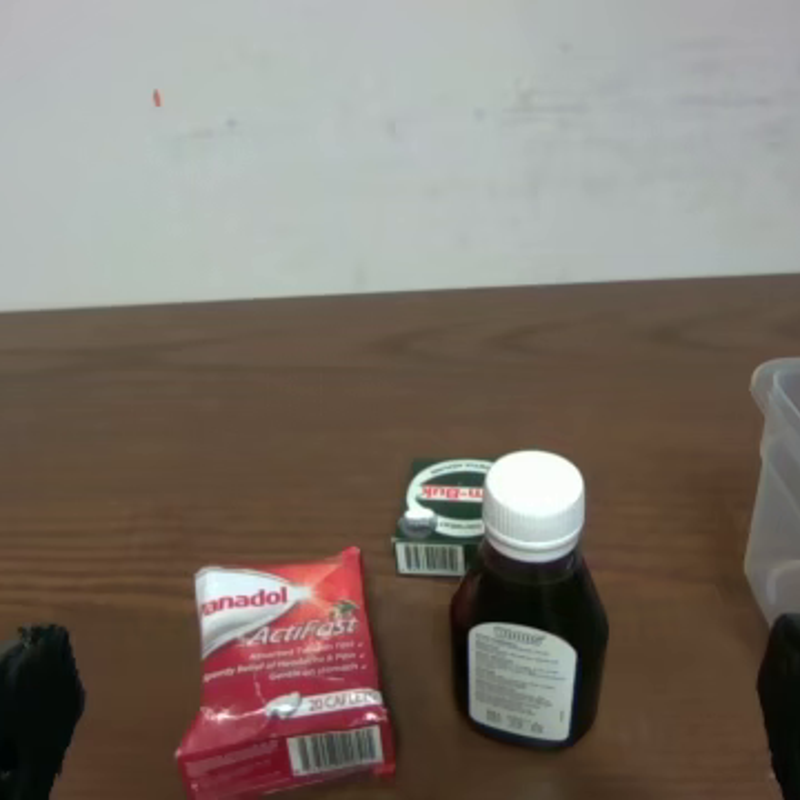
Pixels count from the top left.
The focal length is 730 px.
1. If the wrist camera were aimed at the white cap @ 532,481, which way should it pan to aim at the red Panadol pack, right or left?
left
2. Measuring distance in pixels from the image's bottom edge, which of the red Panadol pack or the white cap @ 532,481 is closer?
the red Panadol pack
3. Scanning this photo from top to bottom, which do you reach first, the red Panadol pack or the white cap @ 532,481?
the white cap
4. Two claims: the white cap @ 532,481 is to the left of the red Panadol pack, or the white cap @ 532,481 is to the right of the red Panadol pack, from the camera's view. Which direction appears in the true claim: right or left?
right
